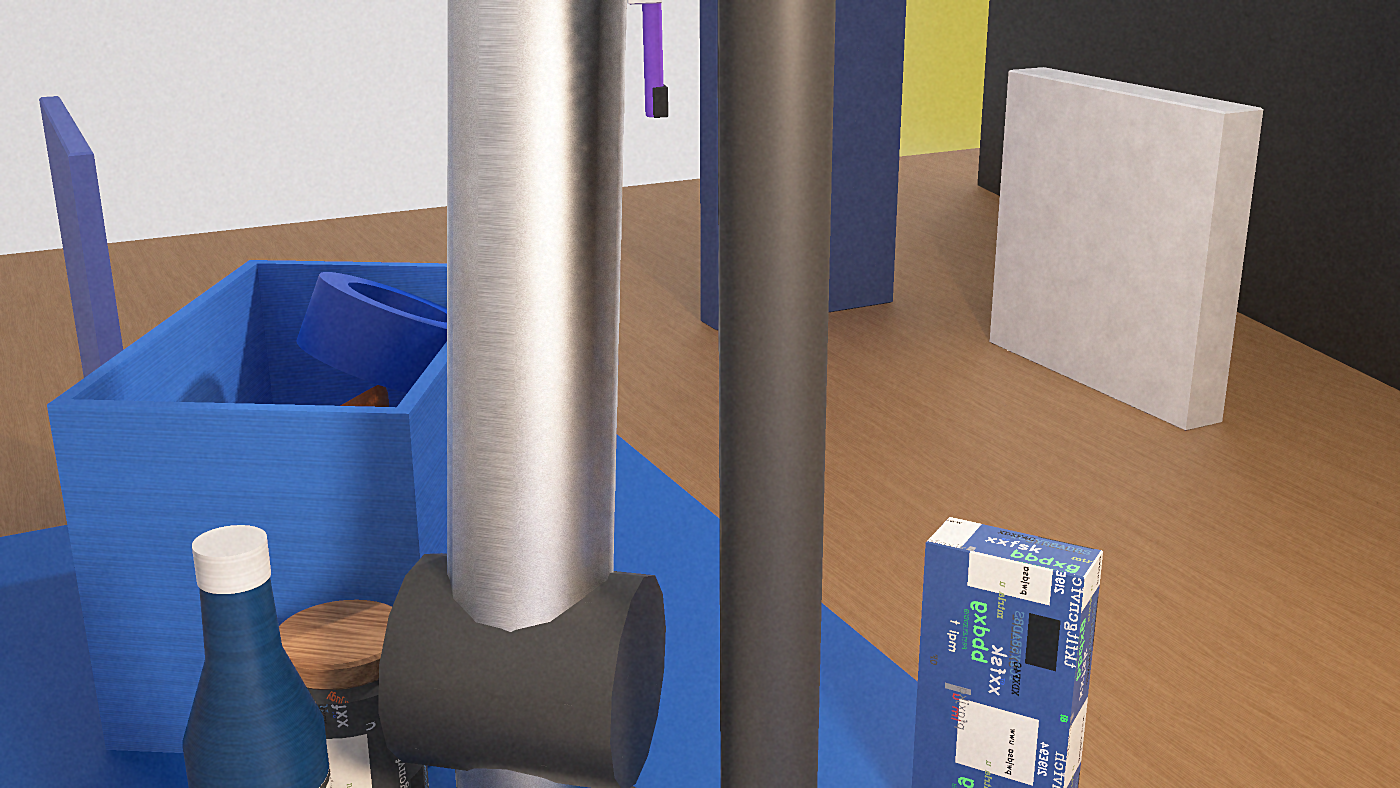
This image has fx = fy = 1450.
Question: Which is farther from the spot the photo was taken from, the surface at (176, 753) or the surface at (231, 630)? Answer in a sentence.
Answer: The more distant is the surface at (176, 753).

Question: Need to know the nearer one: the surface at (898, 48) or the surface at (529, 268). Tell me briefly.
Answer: Going with the surface at (529, 268).

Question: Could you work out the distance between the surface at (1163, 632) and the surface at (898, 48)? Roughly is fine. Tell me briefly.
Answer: About 2.07 meters, straight-line.

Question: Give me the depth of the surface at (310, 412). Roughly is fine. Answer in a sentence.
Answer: It's about 0.78 meters away.

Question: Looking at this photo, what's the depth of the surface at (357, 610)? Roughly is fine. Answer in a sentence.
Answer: It's about 0.78 meters away.

